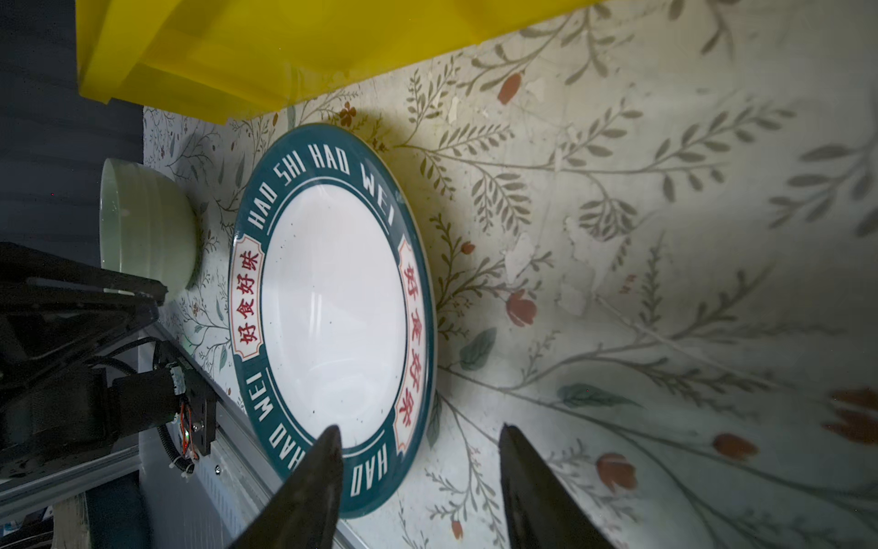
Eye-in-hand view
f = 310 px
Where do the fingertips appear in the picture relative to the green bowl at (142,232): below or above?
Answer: Below
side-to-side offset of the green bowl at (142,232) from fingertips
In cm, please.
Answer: Left 25.8 cm
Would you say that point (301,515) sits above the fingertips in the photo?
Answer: No
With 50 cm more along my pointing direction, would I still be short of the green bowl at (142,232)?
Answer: No
